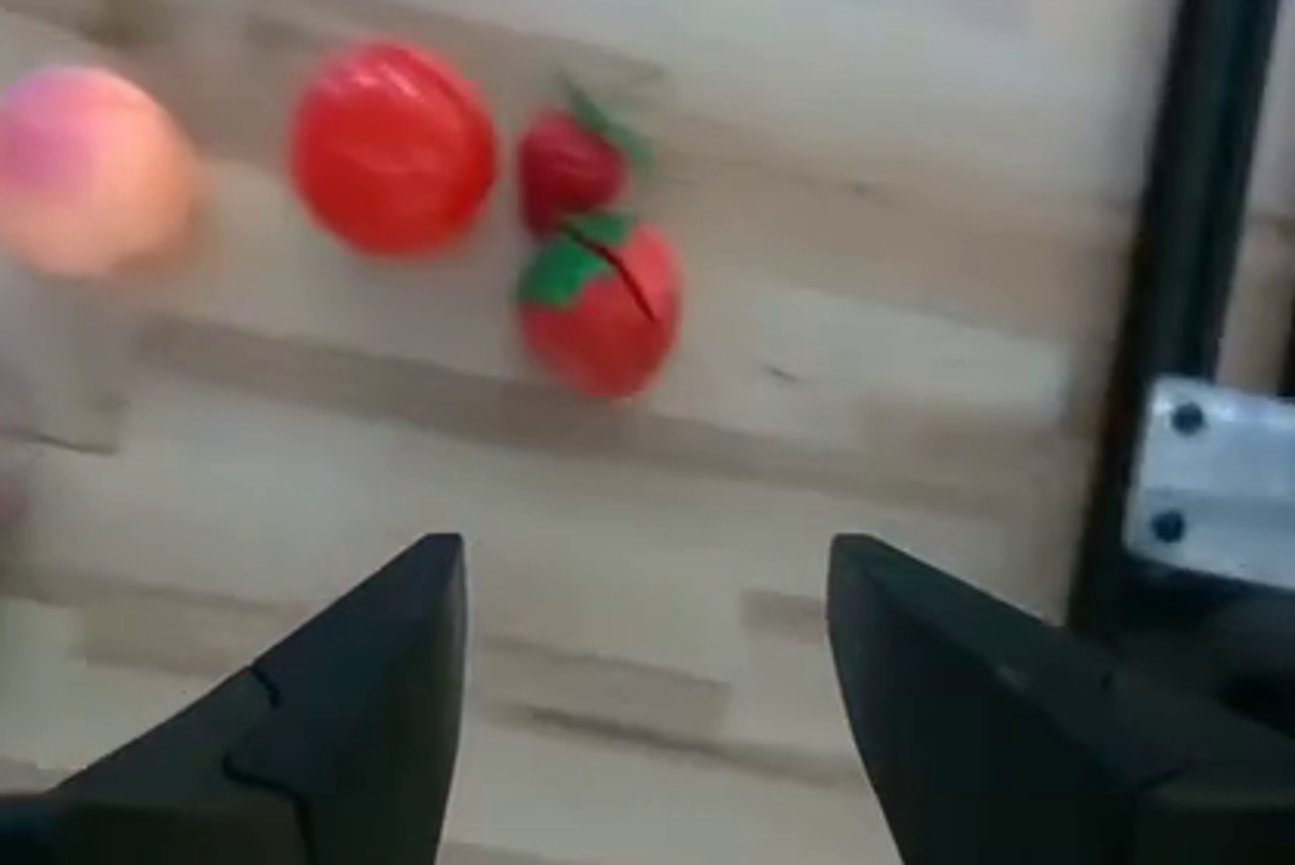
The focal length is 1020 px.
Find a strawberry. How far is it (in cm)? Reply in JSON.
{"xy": [577, 156], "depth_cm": 26.5}
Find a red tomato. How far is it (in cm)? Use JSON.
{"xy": [391, 125], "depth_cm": 25.2}
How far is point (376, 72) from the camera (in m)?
0.26
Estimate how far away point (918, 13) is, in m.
0.30
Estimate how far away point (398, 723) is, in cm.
7.2
